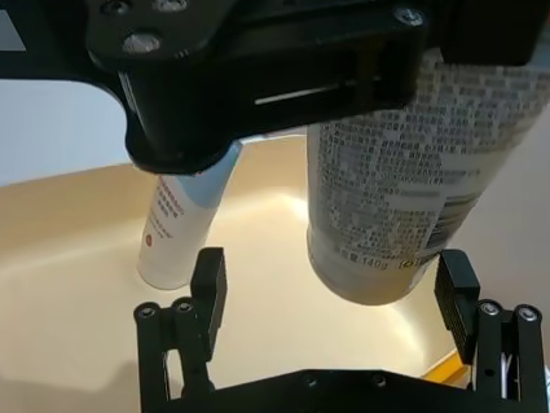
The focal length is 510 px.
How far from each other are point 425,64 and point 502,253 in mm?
324

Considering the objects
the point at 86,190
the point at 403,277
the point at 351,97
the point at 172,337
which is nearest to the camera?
the point at 351,97

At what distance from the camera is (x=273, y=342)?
42.6 cm

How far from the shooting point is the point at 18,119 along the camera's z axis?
1.650 ft

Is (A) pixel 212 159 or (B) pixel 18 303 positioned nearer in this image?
(A) pixel 212 159

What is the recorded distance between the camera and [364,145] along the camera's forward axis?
127 millimetres

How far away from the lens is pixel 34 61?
0.115 metres

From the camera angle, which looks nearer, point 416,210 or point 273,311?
point 416,210

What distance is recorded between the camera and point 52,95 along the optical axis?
541 millimetres

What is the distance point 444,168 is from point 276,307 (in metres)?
0.342

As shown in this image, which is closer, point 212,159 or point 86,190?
point 212,159

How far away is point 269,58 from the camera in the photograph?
0.089m

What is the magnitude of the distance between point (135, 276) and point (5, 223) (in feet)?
0.346

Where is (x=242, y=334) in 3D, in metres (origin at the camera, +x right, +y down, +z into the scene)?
(-0.026, 0.103, 0.424)

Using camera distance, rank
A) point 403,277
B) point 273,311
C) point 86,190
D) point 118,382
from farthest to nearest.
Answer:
point 273,311
point 86,190
point 118,382
point 403,277

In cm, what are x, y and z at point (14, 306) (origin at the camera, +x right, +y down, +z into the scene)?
(-18.9, 7.2, 38.4)

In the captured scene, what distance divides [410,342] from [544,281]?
134mm

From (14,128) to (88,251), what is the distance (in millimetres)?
160

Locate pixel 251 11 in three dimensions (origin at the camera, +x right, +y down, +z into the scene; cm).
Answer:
(-0.4, -3.6, 9.3)

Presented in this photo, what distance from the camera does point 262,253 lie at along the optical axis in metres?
0.487

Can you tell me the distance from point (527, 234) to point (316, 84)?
33.8 centimetres

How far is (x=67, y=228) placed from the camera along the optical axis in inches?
16.45

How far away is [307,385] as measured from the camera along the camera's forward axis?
106 mm
